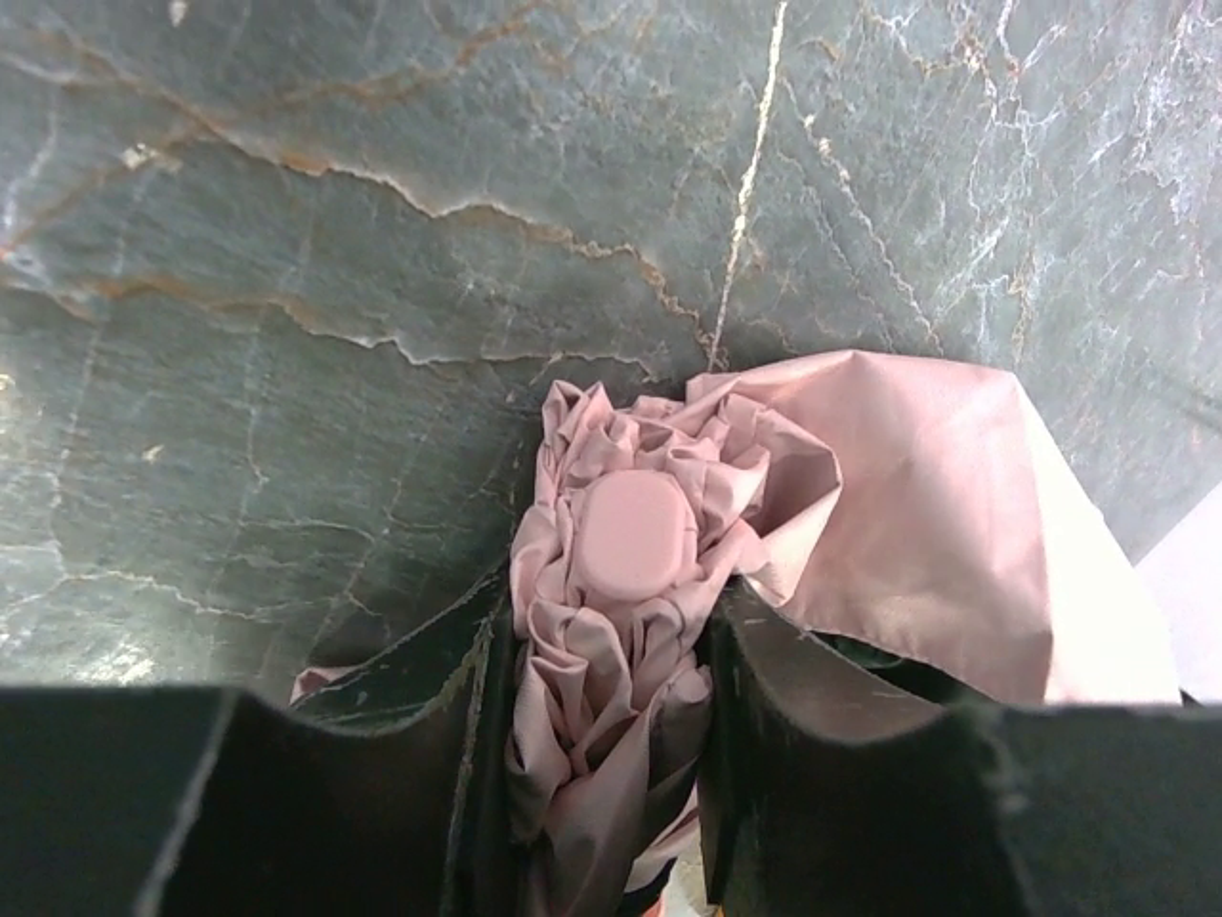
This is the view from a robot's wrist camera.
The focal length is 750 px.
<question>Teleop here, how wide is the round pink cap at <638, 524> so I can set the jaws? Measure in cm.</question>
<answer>1.7 cm</answer>
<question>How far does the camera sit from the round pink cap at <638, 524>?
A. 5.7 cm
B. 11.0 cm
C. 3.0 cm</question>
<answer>B</answer>
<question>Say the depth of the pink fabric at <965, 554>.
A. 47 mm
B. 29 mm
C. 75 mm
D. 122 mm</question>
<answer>D</answer>
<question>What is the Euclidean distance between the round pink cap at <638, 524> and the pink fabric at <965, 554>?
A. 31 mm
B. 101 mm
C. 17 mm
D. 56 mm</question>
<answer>D</answer>
